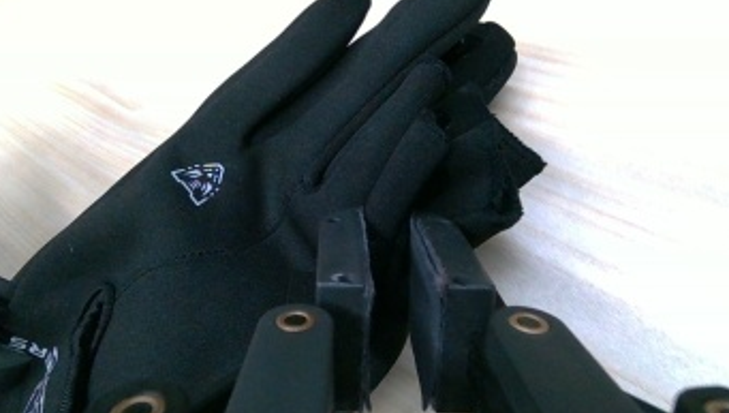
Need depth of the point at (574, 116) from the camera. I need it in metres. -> 0.161 m
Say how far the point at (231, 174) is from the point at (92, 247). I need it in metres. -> 0.045 m
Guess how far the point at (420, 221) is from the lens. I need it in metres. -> 0.097 m
